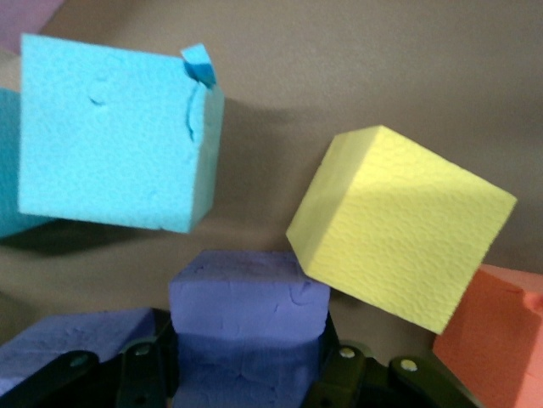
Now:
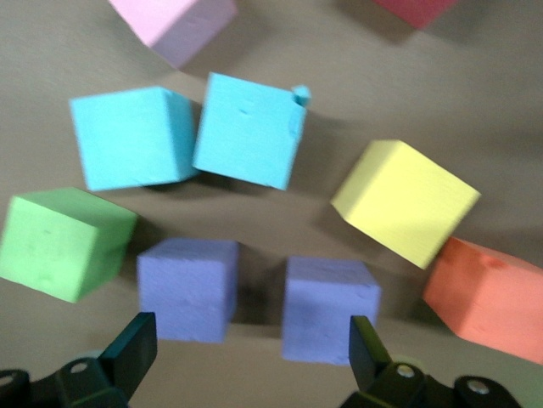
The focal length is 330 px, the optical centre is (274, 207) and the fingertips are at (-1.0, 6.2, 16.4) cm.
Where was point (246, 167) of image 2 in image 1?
[116, 203]
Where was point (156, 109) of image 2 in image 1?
out of view
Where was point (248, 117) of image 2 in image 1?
[105, 111]
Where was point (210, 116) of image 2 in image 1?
[33, 116]
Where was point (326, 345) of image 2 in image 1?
out of view
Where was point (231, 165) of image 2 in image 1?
[86, 201]
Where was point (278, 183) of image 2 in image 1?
[181, 222]
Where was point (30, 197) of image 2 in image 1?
out of view
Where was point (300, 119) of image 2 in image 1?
[204, 107]
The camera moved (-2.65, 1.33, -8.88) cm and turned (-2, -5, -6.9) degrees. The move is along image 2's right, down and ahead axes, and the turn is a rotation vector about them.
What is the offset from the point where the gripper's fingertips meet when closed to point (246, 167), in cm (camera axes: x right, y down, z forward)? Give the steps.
In image 1: (116, 203)
Lens distortion: small
Without the rotation = (116, 203) rotated by (2, 5, 6.9) degrees = (152, 175)
Shift in x = 152 - 246 = -94 px
Pixels from centre = 152 - 274 = -122 px
Depth = (focal length × move right - pixels from centre × move ahead) / shift = (330 × (-2.65) - (-122) × (-8.88)) / (-94) = (-874.5 - 1083.36) / (-94) = -1957.86 / (-94) = 20.8 cm
Right of the camera = (x - centre x) × depth / focal length = (246 - 274) × 20.8 / 330 = -1.8 cm
Down from the camera = (y - centre y) × depth / focal length = (167 - 207) × 20.8 / 330 = -2.5 cm
From the fingertips = (right, down, depth) - fingertips = (-1.8, -2.5, 20.8) - (-1.0, 6.2, 16.4) = (-0.8, -8.7, 4.4) cm
Between the fingers? no
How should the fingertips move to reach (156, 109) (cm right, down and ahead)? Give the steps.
In image 1: out of view, so can't triangulate
Estimated depth ≈ 20.4 cm
Right of the camera = (x - centre x) × depth / focal length = (156 - 274) × 20.4 / 330 = -7.3 cm
Down from the camera = (y - centre y) × depth / focal length = (109 - 207) × 20.4 / 330 = -6.1 cm
From the fingertips = (right, down, depth) - fingertips = (-7.3, -6.1, 20.4) - (-1.0, 6.2, 16.4) = (-6.3, -12.3, 4.0) cm
Between the fingers? no
